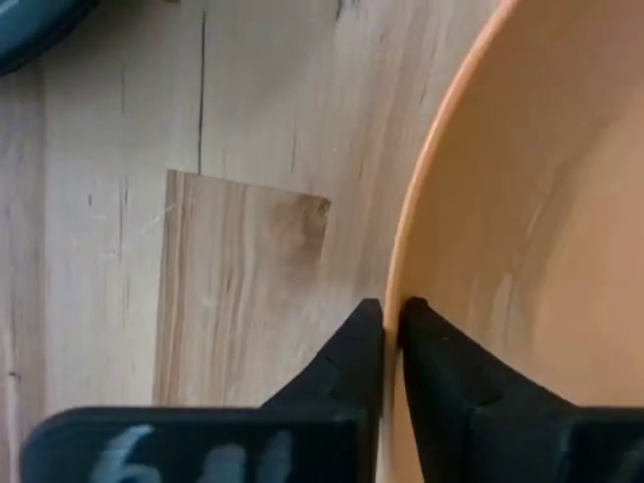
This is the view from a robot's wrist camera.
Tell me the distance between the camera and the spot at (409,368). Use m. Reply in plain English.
0.087m.
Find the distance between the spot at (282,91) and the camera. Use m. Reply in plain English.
That's 0.109m.
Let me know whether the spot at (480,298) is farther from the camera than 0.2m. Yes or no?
No.
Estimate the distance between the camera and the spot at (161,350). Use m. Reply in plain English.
It's 0.130m away.
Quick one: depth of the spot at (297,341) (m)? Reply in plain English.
0.127m.
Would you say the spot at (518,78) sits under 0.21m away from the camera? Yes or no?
Yes.
